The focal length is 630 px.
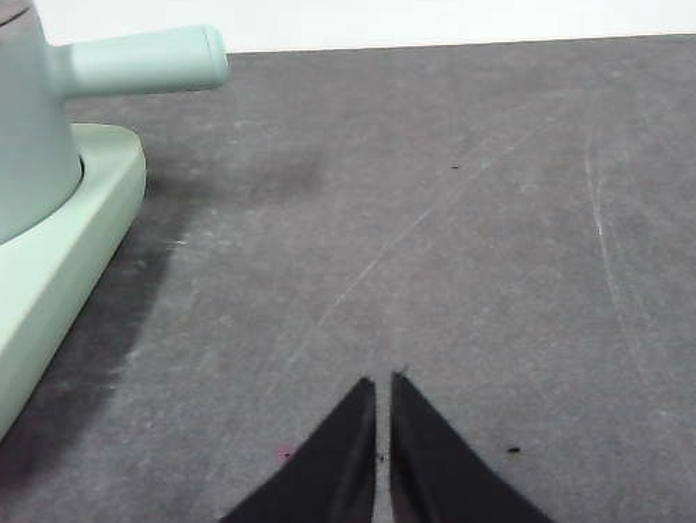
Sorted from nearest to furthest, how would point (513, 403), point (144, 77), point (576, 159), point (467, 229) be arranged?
point (513, 403) < point (144, 77) < point (467, 229) < point (576, 159)

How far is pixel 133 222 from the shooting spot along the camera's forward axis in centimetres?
40.9

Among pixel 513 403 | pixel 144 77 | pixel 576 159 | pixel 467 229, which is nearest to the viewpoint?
pixel 513 403

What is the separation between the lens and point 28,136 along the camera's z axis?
0.29 metres

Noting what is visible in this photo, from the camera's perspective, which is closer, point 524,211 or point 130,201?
point 130,201

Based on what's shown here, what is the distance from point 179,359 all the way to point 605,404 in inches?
7.57

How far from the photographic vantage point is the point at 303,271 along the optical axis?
1.167 ft

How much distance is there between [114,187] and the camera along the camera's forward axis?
335 mm

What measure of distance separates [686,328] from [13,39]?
33.2cm

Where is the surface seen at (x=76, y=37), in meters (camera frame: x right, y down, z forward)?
(-0.295, -0.245, 0.702)

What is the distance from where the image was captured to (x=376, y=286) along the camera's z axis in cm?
34.0

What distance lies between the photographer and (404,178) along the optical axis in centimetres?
43.9

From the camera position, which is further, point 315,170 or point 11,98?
point 315,170

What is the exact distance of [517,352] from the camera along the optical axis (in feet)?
0.96

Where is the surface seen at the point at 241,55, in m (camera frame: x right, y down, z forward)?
(-0.115, -0.223, 0.686)

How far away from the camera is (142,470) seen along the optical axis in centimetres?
25.3

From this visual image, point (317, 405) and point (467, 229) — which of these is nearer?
point (317, 405)

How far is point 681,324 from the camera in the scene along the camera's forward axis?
0.30 m

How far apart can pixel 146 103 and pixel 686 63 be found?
51.5cm

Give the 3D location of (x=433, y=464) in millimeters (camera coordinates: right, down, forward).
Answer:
(12, 28, 87)

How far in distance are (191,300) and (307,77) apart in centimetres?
34.5

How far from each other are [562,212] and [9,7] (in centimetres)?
31.2

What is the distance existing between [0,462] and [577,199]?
0.34m
